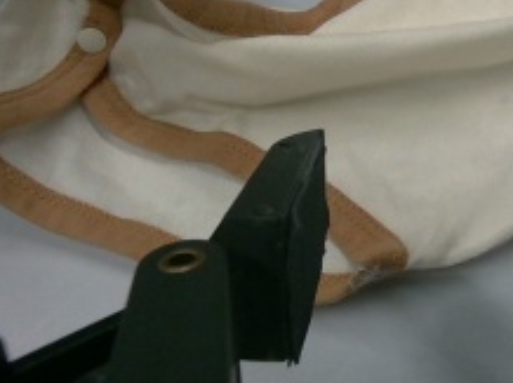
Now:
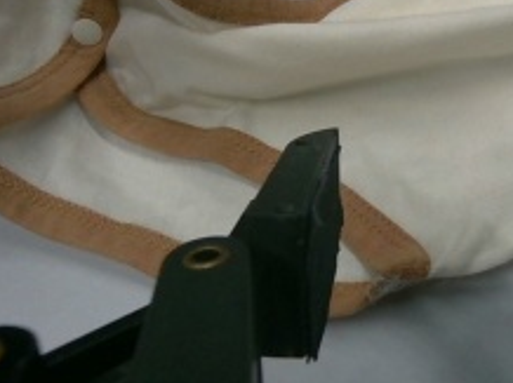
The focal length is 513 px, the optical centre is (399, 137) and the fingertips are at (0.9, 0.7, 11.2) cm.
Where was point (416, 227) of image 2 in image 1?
[396, 224]
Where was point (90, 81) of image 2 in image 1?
[94, 86]
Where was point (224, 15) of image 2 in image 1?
[222, 27]
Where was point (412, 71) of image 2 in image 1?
[396, 81]
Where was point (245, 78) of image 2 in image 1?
[241, 86]
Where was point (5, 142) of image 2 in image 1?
[15, 142]
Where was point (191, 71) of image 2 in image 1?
[190, 79]
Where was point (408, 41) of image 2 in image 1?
[392, 53]
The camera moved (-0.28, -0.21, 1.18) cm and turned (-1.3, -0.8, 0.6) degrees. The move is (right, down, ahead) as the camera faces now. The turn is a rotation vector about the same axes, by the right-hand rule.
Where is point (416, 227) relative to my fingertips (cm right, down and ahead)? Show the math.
Same point in image 1: (396, 224)
Lens distortion: small
Corrected for the turn = (396, 224) rotated by (1.3, 0.8, -0.6) degrees = (404, 212)
Shift in y = 212 - 227 = -15 px
Pixels from centre = 212 - 137 = 75 px
Depth = (focal length × move down - pixels from centre × move ahead) / shift = (513 × (-0.21) - 75 × 1.18) / (-15) = (-107.73 - 88.5) / (-15) = -196.23 / (-15) = 13.1 cm
Right of the camera = (x - centre x) × depth / focal length = (416 - 399) × 13.1 / 513 = 0.4 cm
Down from the camera = (y - centre y) × depth / focal length = (227 - 137) × 13.1 / 513 = 2.3 cm
From the fingertips = (right, down, depth) - fingertips = (0.4, 2.3, 13.1) - (0.9, 0.7, 11.2) = (-0.5, 1.6, 1.9) cm
Is that point where the fingertips would close? no
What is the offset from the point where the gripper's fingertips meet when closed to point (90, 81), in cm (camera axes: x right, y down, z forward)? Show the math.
Same point in image 1: (94, 86)
Lens distortion: small
Corrected for the turn = (94, 86) rotated by (1.3, 0.8, -0.6) degrees = (102, 78)
Shift in x = 102 - 90 = 12 px
Pixels from centre = 102 - 399 = -297 px
Depth = (focal length × move right - pixels from centre × move ahead) / shift = (513 × (-0.28) - (-297) × 1.18) / 12 = (-143.64 - (-350.46)) / 12 = 206.82 / 12 = 17.2 cm
Right of the camera = (x - centre x) × depth / focal length = (90 - 399) × 17.2 / 513 = -10.4 cm
Down from the camera = (y - centre y) × depth / focal length = (81 - 137) × 17.2 / 513 = -1.9 cm
From the fingertips = (right, down, depth) - fingertips = (-10.4, -1.9, 17.2) - (0.9, 0.7, 11.2) = (-11.3, -2.6, 6.0) cm
Is that point where the fingertips would close? no
